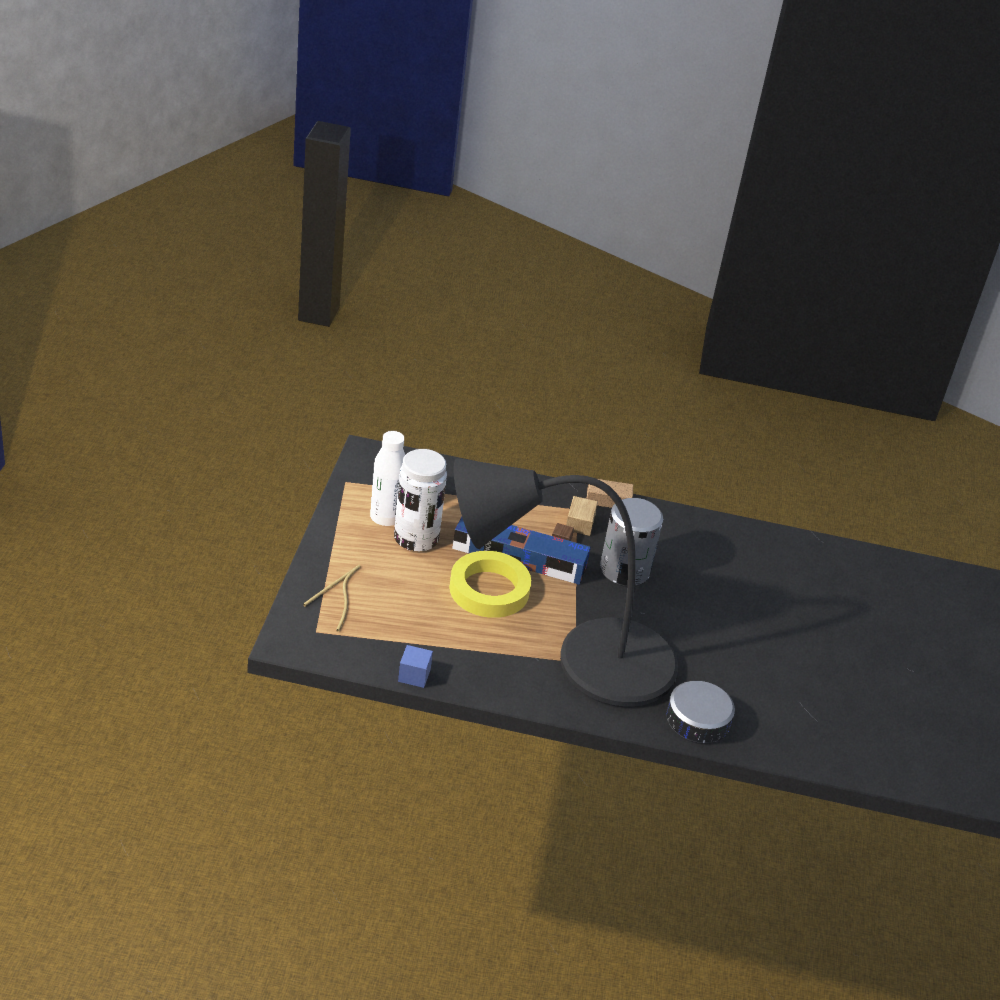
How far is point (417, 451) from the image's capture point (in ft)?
7.224

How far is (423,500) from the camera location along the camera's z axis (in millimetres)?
2189

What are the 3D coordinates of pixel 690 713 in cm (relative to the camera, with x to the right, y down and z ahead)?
(24.5, 27.5, 202.1)

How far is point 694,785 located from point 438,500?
1194 millimetres

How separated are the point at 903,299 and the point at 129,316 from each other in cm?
203.2

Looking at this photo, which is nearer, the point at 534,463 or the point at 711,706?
the point at 711,706

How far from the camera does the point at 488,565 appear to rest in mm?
2232

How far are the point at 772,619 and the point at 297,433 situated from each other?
1.899 m

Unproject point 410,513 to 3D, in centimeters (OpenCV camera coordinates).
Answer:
(-12.6, 1.9, 220.7)

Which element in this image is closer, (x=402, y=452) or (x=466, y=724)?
(x=402, y=452)

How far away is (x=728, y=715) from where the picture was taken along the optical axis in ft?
6.648

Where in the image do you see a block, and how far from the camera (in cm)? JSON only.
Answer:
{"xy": [415, 666], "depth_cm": 202.9}

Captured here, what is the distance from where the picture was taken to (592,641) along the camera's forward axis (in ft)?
6.981

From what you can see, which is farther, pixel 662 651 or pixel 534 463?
pixel 534 463

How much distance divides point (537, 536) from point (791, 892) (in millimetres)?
1102

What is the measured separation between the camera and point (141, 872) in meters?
2.824

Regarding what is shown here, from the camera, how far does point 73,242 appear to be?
444.1 cm

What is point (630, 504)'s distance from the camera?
2221 millimetres
